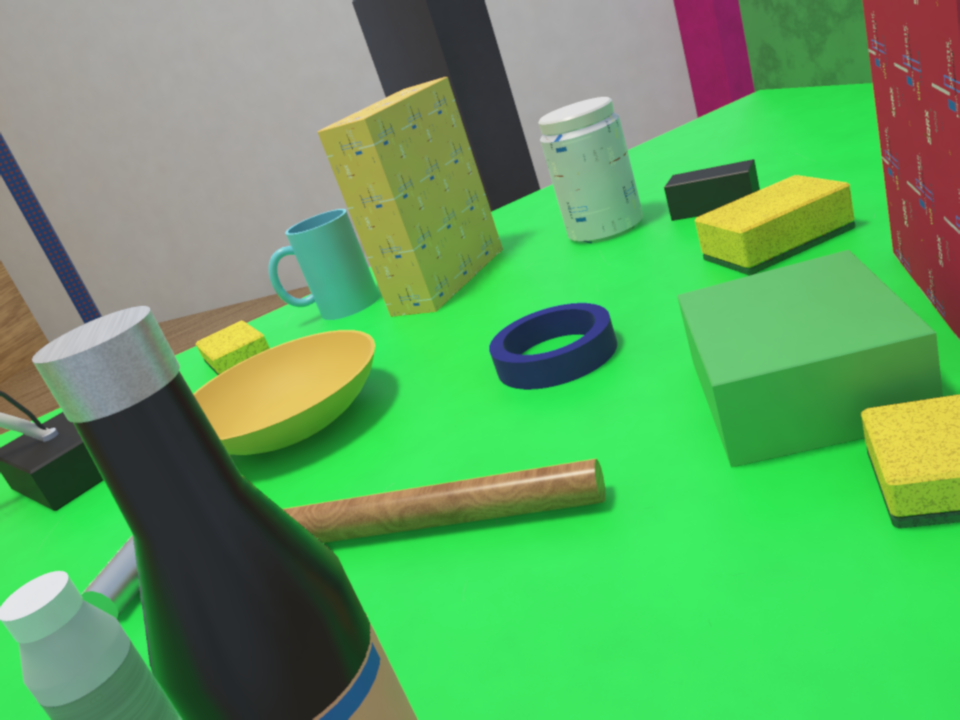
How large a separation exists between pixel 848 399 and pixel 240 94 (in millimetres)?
3613

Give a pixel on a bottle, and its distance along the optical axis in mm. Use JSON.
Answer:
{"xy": [79, 656], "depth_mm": 353}

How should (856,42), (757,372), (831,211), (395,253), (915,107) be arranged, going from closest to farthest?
(757,372), (915,107), (831,211), (395,253), (856,42)

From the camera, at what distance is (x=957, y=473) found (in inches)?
14.17

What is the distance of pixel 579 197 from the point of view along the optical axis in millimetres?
858

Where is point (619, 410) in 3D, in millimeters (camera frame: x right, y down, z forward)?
(94, 34, 554)

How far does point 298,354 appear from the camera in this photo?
770 mm

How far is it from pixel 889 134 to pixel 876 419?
0.253 metres

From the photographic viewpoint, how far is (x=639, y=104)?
128.72 inches

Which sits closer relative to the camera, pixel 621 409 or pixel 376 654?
pixel 376 654

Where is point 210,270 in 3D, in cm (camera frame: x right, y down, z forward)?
(-133.9, -44.5, 407.2)

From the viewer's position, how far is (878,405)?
0.435 metres

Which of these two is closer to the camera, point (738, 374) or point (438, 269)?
point (738, 374)

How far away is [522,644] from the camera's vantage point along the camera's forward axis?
38.9cm

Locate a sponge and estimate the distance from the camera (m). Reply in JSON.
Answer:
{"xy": [231, 346], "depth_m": 0.876}

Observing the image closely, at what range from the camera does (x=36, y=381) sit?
13.170ft

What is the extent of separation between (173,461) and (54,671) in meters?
0.205

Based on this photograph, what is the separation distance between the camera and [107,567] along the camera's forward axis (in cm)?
52.9

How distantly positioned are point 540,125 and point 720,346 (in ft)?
1.497
